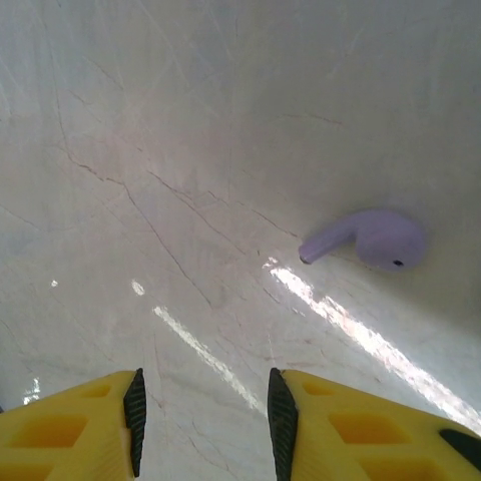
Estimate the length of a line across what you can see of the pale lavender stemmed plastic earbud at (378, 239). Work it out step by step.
Actual size ≈ 2.8 cm
Edges: (318, 234), (426, 244)
Size in pixels = √((426 - 318)² + (244 - 234)²) = 108 px
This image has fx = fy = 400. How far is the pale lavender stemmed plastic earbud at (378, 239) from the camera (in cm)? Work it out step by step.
Distance = focal length × actual size / size in pixels = 400 × 2.8 / 108 = 10.4 cm
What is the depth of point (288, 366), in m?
0.135
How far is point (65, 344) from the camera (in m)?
0.220
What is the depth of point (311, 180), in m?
0.114
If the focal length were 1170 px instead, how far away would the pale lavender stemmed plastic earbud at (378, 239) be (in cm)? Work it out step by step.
Distance = focal length × actual size / size in pixels = 1170 × 2.8 / 108 = 30.3 cm
